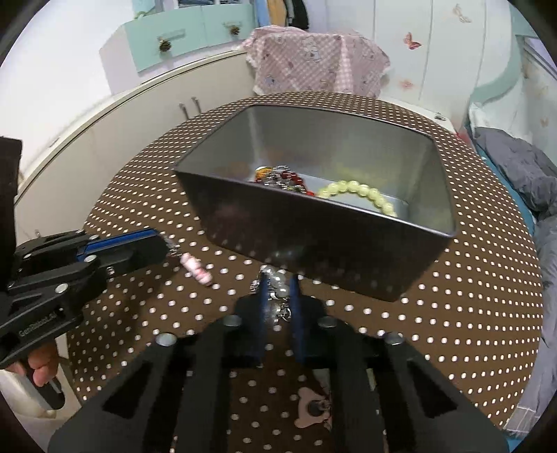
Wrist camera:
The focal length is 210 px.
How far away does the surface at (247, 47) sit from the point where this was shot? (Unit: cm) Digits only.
74.9

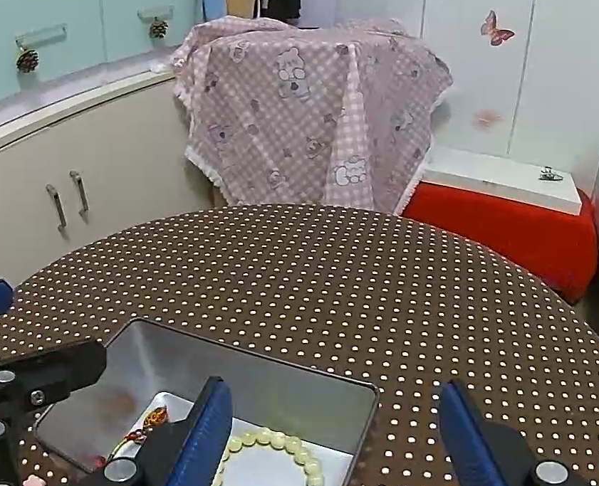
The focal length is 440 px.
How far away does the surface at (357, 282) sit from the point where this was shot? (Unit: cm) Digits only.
36.5

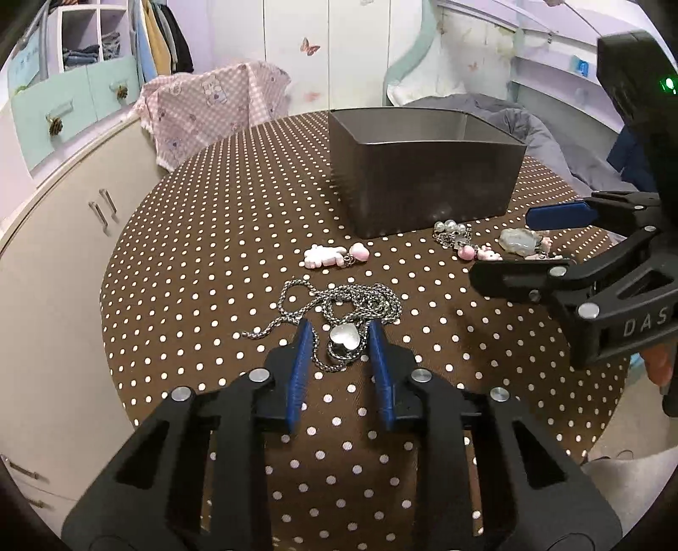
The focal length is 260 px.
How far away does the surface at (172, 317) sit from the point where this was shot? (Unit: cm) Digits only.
13.2

